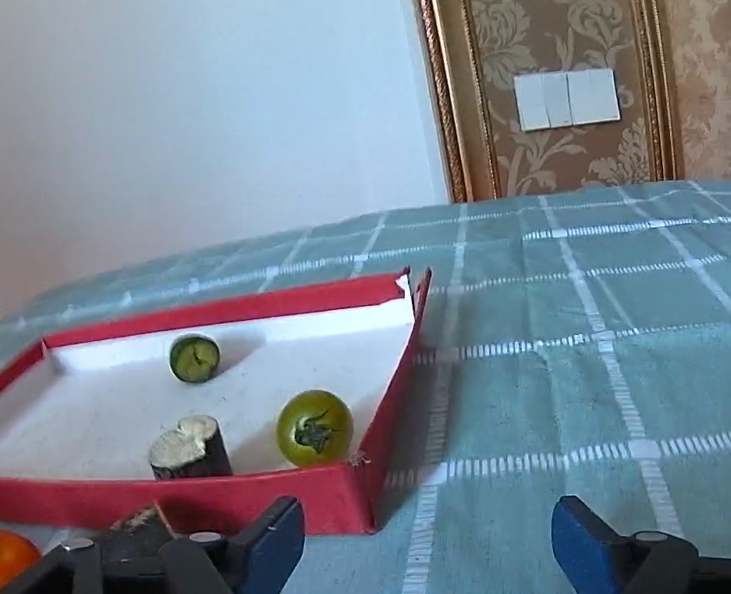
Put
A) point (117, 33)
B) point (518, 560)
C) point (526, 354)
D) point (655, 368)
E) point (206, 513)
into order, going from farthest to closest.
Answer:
point (117, 33), point (526, 354), point (655, 368), point (206, 513), point (518, 560)

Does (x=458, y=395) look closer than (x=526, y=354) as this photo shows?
Yes

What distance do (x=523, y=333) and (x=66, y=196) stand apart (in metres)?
0.856

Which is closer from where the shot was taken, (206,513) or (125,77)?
(206,513)

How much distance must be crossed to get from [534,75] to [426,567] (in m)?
0.810

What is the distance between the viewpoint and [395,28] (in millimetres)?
867

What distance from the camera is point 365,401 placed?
0.290 m

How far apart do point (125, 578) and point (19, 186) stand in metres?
1.015

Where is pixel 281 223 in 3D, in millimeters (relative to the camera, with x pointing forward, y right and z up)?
(946, -138, 121)

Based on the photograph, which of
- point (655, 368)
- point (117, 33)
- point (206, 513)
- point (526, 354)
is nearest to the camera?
point (206, 513)

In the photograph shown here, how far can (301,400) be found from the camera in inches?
9.46

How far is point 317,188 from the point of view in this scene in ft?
3.065

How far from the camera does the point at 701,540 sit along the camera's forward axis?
15.5cm

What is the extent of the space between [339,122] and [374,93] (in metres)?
0.072

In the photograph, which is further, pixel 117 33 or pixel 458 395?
pixel 117 33

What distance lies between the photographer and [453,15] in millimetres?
778

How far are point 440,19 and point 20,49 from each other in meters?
0.698

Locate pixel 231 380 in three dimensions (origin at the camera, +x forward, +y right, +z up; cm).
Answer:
(34.5, -8.2, -4.9)

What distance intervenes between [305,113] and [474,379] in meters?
0.711

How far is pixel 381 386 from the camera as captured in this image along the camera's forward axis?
30.0 centimetres

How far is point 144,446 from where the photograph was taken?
0.968 feet

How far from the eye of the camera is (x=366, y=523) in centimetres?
19.9

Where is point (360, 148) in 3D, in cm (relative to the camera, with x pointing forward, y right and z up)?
(92.1, -1.2, 23.9)
